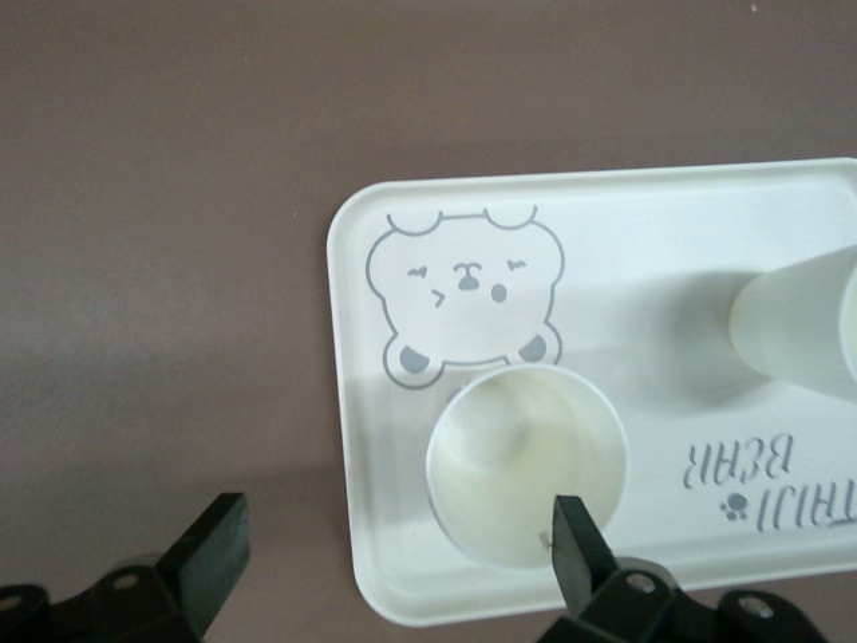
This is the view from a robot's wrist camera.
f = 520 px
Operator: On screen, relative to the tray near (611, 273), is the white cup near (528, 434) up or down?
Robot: down
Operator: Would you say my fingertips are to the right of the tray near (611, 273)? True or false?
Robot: false
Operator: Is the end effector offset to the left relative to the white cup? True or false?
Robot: true
